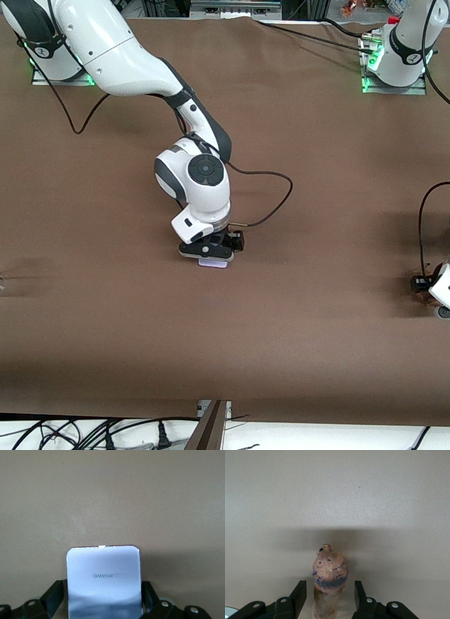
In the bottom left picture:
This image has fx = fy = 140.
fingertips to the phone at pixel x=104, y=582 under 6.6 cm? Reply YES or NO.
YES
